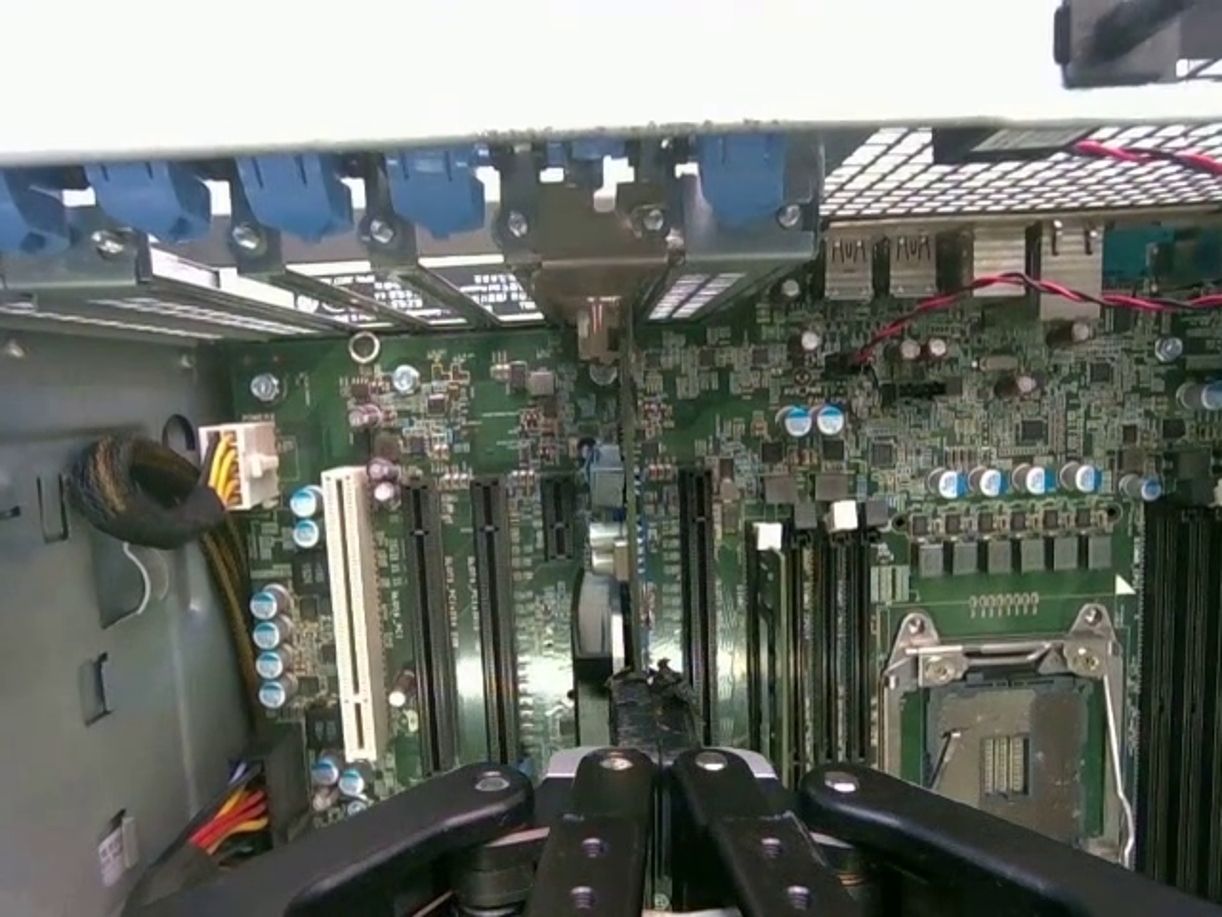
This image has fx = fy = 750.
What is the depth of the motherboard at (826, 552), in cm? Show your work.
True span ≈ 27.4 cm
Edges: (249, 523), (1144, 568)
Span in the image = √((1144 - 249)² + (568 - 523)²) = 896 px
Distance from the camera = focal length · true span / span in the image = 750 · 27.4 / 896 = 22.9 cm
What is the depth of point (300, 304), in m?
0.162
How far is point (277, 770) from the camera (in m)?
0.213
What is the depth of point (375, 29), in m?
0.071
